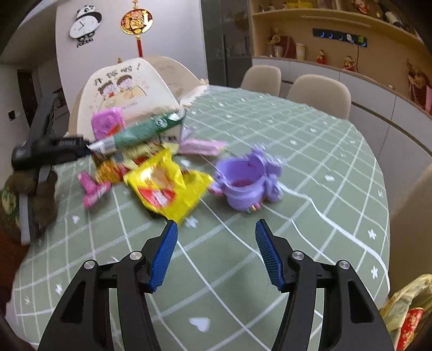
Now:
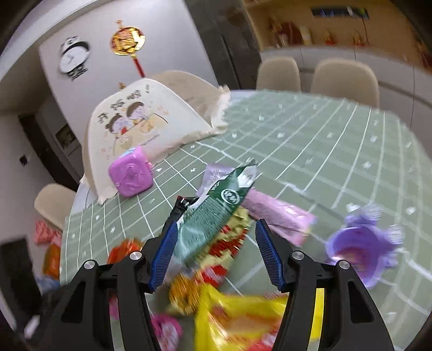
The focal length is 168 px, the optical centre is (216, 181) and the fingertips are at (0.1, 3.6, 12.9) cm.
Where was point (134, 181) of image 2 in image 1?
[108, 130]
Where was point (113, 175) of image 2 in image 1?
[94, 123]
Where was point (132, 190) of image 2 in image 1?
[104, 136]
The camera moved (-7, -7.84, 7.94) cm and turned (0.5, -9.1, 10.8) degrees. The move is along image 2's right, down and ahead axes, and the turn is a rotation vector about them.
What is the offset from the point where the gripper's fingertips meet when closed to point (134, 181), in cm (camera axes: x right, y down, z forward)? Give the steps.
Same point in image 1: (108, 130)
Lens distortion: too large to triangulate
Estimated depth: about 30.7 cm
Right of the camera: about -16.3 cm
Down from the camera: about 0.0 cm
From the fingertips = (right, down, depth) - fingertips = (-16.3, 0.0, 30.7) - (0.1, 3.6, 12.9) = (-16.4, -3.6, 17.8) cm
Would closing now pinch that exact spot? no
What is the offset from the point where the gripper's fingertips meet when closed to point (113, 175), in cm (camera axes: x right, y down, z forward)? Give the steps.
Same point in image 1: (94, 123)
Lens distortion: too large to triangulate
Estimated depth: about 28.6 cm
Right of the camera: about -20.3 cm
Down from the camera: about -1.4 cm
From the fingertips = (right, down, depth) - fingertips = (-20.3, -1.4, 28.6) - (0.1, 3.6, 12.9) = (-20.4, -5.0, 15.7) cm
Would closing now pinch that exact spot? no
